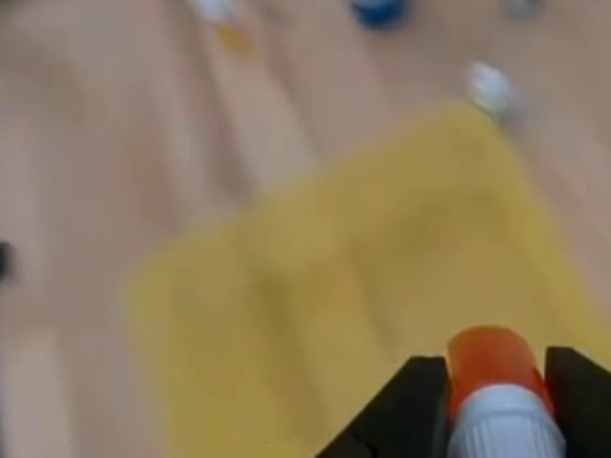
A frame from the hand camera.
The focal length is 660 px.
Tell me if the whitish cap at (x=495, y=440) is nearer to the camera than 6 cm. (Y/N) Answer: N.
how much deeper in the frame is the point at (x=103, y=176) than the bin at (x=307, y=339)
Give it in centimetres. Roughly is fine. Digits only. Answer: 10
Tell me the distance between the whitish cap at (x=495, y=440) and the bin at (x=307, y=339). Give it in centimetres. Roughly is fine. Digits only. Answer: 27
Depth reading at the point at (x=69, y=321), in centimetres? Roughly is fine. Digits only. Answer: 41
